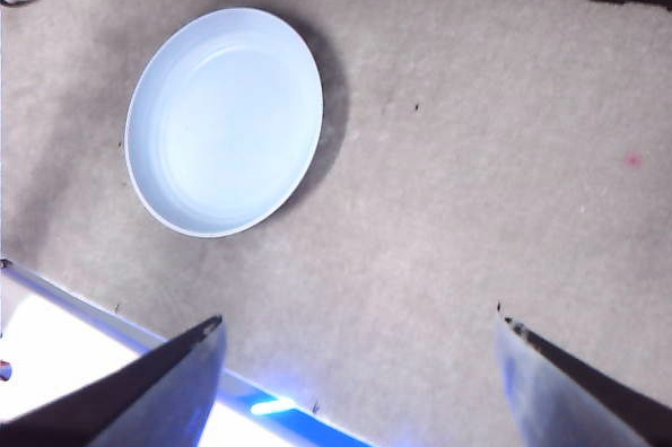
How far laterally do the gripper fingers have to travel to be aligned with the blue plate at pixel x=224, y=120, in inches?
Roughly 5.1 in to the left for the blue plate at pixel x=224, y=120.
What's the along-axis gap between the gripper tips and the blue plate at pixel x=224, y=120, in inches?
Around 13.7 in forward.
